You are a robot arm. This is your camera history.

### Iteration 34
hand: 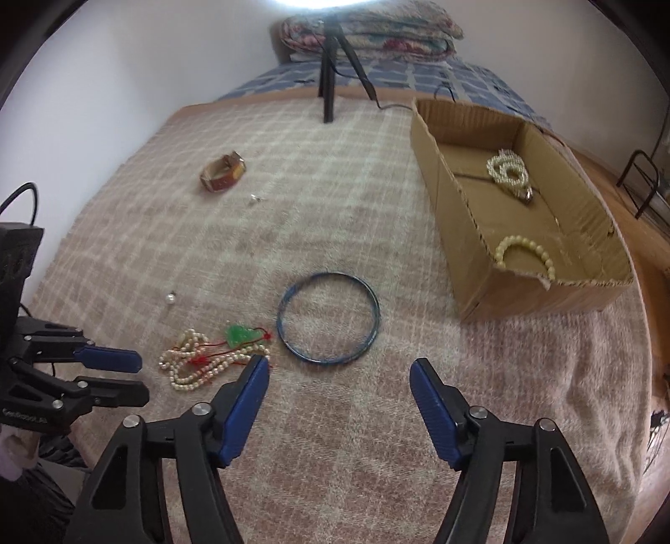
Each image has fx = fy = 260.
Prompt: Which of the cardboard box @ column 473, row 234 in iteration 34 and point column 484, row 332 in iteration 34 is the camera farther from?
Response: point column 484, row 332 in iteration 34

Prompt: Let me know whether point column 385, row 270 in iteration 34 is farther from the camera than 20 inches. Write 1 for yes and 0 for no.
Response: 0


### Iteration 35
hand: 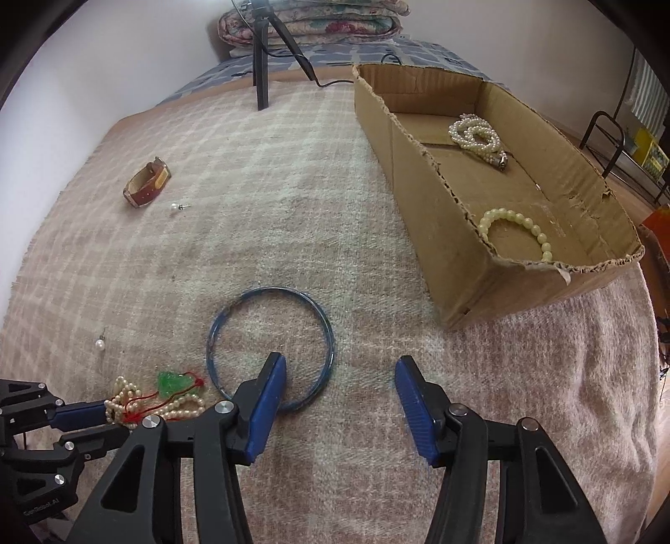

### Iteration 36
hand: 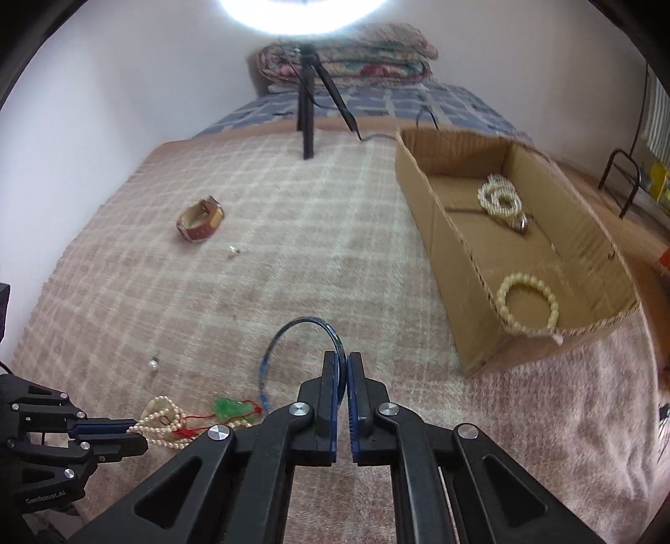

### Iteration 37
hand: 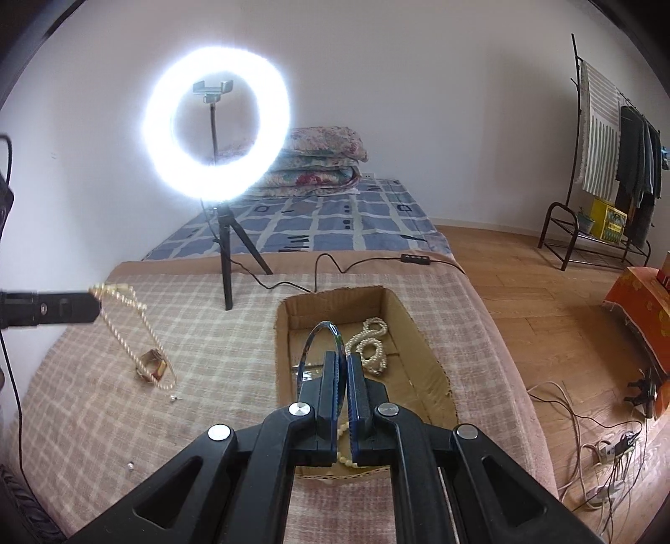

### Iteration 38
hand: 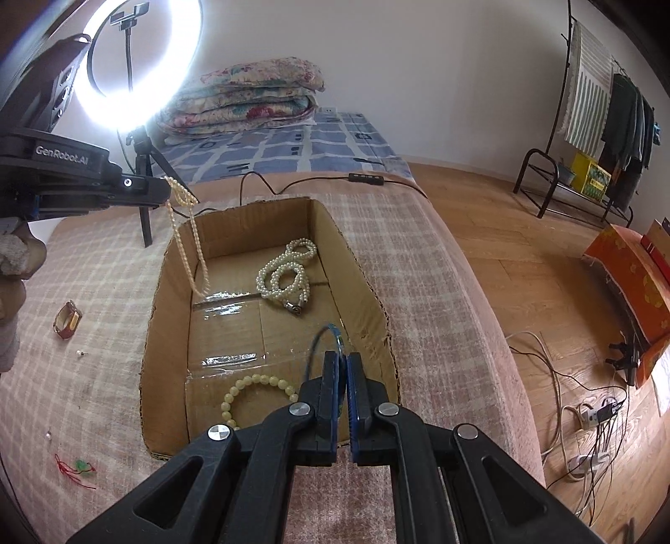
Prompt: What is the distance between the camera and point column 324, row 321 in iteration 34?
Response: roughly 6.9 inches


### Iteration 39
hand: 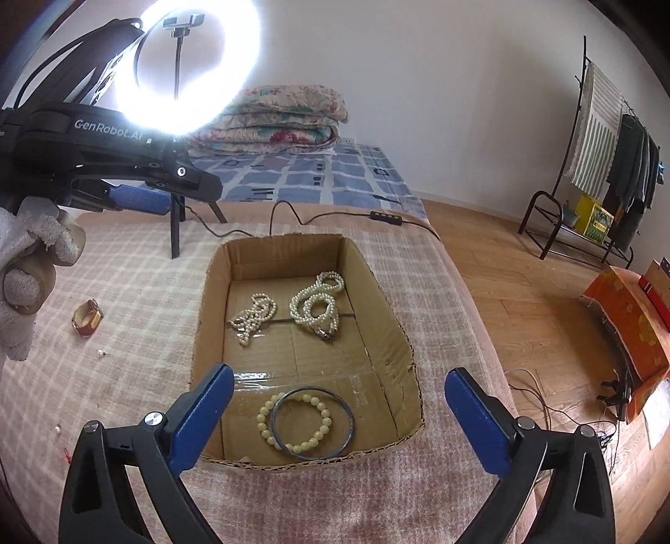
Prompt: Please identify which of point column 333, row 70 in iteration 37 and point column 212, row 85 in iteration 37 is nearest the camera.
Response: point column 212, row 85 in iteration 37

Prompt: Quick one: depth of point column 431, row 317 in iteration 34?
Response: roughly 6.7 inches

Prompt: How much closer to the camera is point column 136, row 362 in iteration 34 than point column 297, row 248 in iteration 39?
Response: 7.2 inches

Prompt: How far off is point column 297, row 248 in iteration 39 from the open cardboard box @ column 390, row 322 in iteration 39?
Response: roughly 6.5 inches

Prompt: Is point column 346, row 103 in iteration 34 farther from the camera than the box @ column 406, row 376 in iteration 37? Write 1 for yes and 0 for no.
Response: 1

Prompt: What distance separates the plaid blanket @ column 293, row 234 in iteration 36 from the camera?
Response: roughly 9.4 inches

